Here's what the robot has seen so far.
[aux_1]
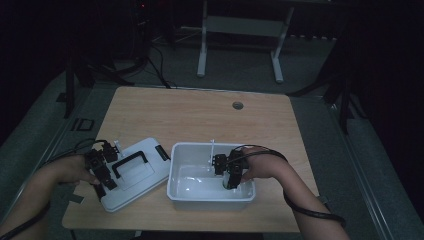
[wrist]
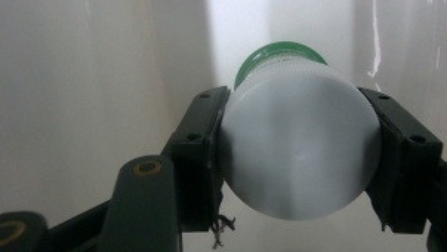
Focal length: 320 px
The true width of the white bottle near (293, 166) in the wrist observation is 4.2 cm.
